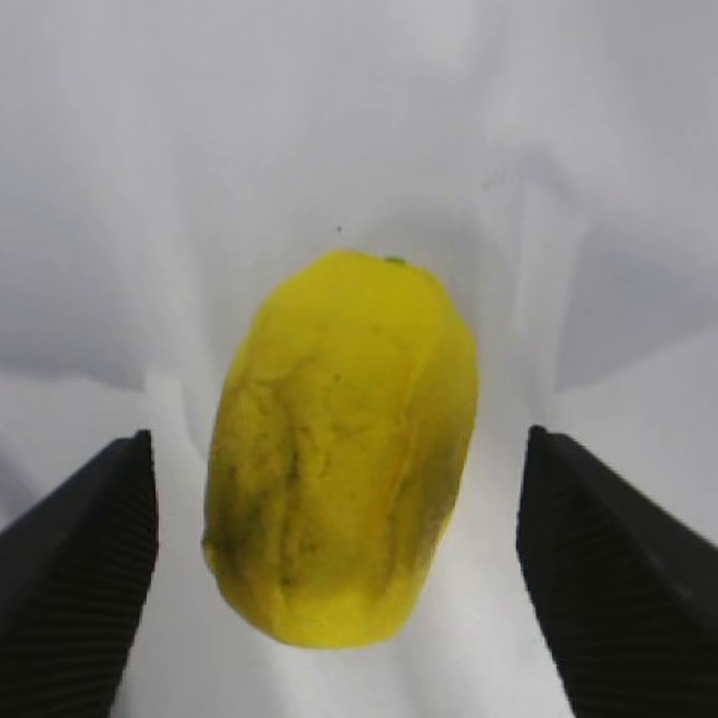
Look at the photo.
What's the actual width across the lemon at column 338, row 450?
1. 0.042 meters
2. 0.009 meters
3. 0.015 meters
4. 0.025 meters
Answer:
1. 0.042 meters
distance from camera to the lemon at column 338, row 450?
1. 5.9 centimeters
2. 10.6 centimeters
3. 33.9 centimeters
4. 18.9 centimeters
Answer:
2. 10.6 centimeters
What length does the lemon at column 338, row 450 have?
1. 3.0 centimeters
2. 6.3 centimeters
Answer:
2. 6.3 centimeters
